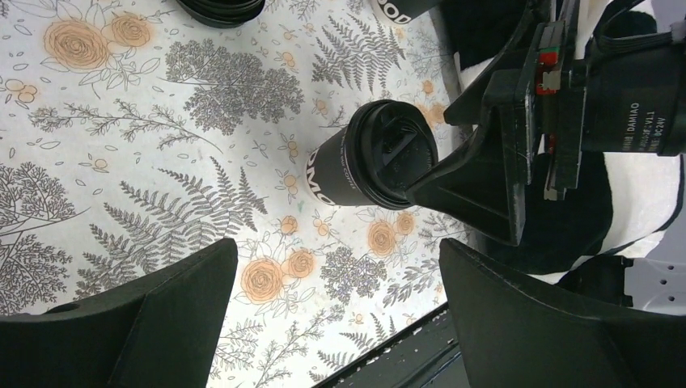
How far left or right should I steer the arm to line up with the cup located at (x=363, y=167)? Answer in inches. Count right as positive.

0.6

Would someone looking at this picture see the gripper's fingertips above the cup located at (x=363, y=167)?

no

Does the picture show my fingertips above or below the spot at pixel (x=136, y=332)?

above

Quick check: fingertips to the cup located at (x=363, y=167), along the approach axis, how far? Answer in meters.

0.103

